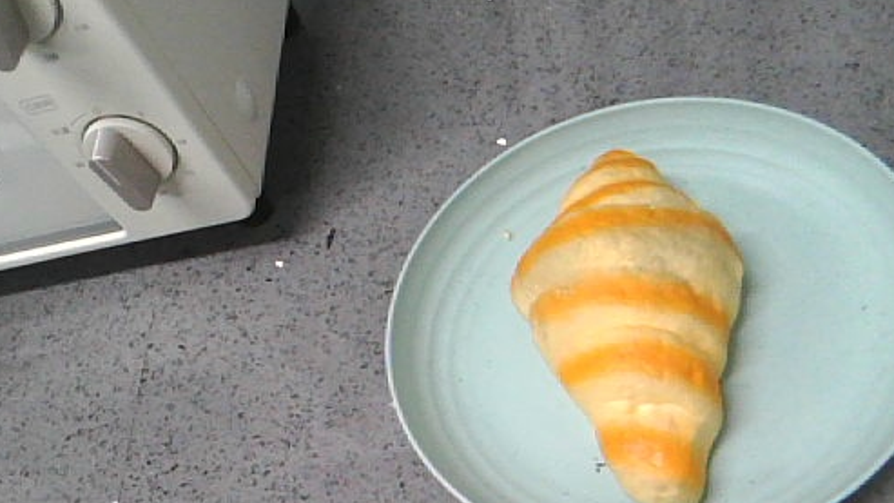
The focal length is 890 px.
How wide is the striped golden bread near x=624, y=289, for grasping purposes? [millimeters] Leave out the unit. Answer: 73
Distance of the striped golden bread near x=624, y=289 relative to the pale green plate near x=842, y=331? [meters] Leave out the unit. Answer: 0.083
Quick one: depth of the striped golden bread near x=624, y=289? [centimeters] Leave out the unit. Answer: 30.4
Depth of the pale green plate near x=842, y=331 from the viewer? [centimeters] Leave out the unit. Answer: 32.1
